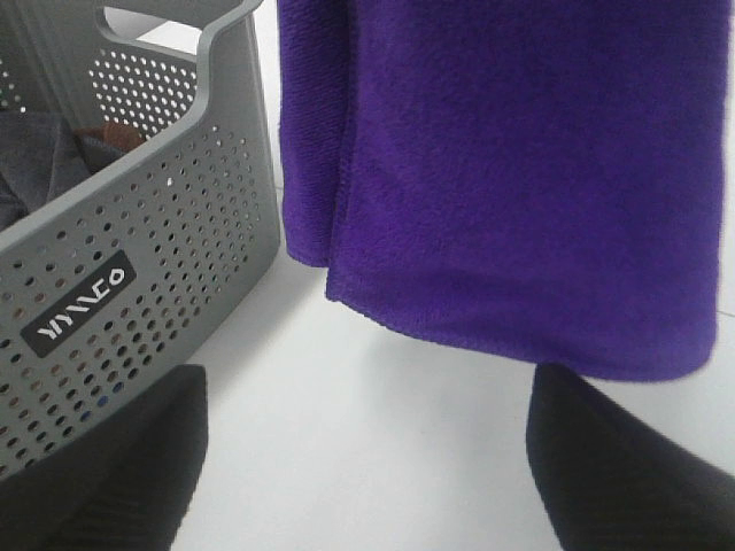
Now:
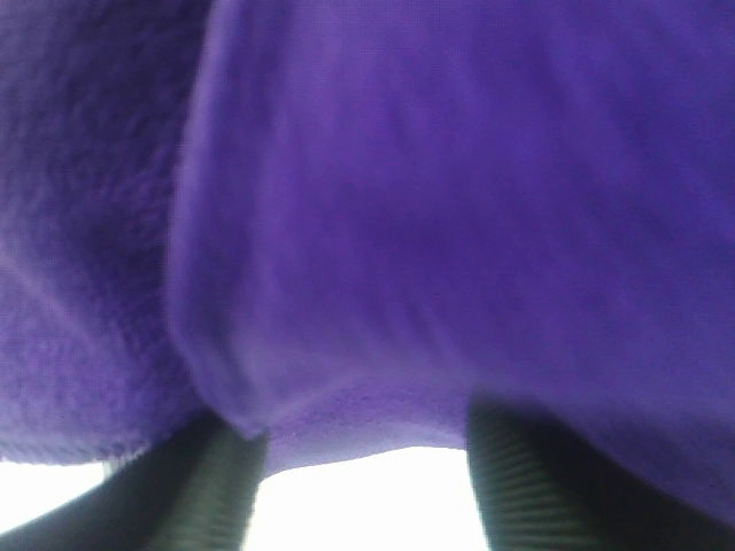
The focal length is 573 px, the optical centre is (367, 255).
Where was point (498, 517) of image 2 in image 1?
on the gripper
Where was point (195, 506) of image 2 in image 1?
on the gripper
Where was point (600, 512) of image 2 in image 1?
on the gripper
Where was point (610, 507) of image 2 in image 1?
on the gripper
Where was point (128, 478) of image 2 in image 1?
on the gripper
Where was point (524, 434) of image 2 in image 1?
on the gripper
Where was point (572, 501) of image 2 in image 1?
on the gripper
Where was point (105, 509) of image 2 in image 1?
on the gripper
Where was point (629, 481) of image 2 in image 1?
on the gripper
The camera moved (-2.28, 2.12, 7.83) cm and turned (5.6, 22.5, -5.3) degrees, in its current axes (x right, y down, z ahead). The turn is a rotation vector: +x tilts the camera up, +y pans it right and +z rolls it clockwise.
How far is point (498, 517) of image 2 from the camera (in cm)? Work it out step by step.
Same point in image 1: it moves with the camera, so can't triangulate
Estimated depth ≈ 9.9 cm
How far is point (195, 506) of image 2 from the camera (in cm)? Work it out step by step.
Same point in image 1: it moves with the camera, so can't triangulate
Estimated depth ≈ 7.2 cm
